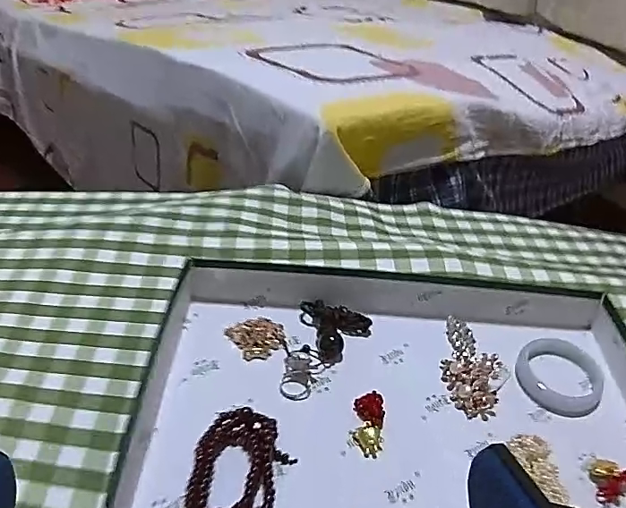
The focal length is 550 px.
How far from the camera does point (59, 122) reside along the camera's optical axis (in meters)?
1.188

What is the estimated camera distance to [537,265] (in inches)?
18.60

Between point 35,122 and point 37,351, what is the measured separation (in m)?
1.249

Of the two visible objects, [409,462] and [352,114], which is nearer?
[409,462]

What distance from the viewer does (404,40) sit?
1064 mm

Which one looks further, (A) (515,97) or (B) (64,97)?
(B) (64,97)

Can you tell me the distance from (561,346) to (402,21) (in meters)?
1.201

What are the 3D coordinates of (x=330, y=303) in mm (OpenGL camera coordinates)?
(12, -35, -396)

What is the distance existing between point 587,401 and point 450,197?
429 mm

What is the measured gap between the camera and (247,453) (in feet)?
0.926

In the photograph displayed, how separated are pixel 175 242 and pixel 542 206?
2.621ft

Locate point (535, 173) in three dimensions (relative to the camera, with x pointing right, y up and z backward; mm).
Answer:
(395, 145, -916)

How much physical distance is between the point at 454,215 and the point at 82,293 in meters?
0.396

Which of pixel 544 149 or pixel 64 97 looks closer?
pixel 544 149

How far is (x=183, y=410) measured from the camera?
1.002 feet

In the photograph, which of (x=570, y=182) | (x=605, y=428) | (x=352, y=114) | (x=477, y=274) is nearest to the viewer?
(x=605, y=428)

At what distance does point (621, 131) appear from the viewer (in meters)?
1.132

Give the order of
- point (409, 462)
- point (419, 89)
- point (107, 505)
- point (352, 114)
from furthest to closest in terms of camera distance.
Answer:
point (419, 89)
point (352, 114)
point (409, 462)
point (107, 505)

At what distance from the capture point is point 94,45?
3.197ft

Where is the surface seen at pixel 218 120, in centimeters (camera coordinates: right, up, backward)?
(-11.9, 17.5, -69.4)

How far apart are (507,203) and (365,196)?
39.5 cm

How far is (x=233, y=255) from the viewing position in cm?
44.8

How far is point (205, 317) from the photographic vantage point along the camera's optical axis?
37.8 centimetres
